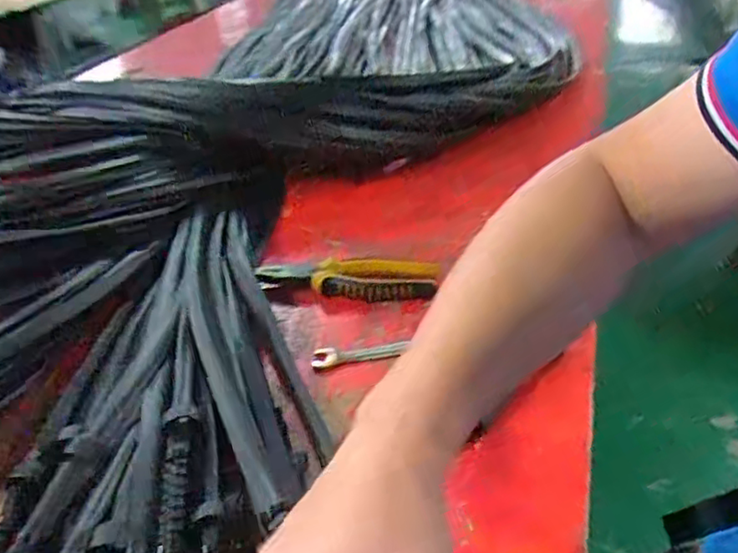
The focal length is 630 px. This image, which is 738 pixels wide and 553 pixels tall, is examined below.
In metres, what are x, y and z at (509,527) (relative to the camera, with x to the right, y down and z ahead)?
(0.097, 0.173, 0.440)

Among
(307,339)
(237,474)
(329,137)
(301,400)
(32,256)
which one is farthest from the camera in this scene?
(329,137)

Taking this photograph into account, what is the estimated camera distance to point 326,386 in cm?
56.2

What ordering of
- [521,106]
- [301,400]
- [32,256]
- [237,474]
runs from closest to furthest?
[237,474] → [301,400] → [32,256] → [521,106]

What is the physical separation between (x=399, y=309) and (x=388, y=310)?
12mm

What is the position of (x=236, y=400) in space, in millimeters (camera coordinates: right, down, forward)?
(-110, 103, 520)

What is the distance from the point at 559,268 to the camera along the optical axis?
38.4 cm

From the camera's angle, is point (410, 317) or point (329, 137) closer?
point (410, 317)

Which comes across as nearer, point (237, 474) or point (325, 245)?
point (237, 474)

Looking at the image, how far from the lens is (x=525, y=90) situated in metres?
1.059

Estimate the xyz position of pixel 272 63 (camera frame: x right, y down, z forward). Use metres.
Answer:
(-0.199, -0.439, 1.292)

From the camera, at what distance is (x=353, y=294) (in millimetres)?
659

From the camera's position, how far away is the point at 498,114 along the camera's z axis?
1.033 metres

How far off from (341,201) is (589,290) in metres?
0.528

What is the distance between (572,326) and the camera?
398 mm

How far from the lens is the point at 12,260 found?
2.397 ft

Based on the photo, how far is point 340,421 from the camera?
53.4cm

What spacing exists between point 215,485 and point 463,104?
70.7 centimetres

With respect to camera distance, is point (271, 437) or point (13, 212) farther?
point (13, 212)

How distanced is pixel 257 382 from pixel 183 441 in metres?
0.108

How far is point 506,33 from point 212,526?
1.530 meters

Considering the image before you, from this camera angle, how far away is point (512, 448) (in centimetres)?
49.9

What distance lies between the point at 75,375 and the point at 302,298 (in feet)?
0.752
